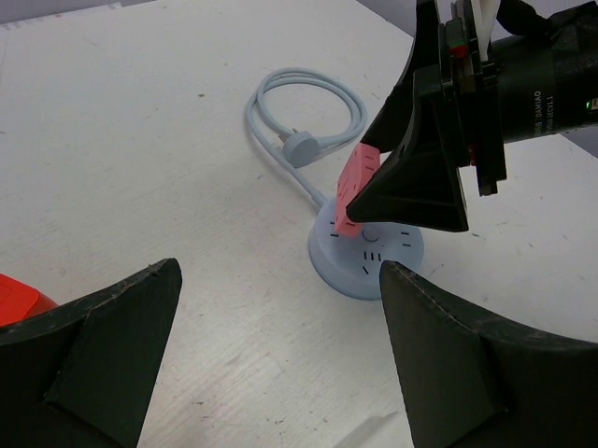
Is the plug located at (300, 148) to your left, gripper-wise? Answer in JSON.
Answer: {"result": false}
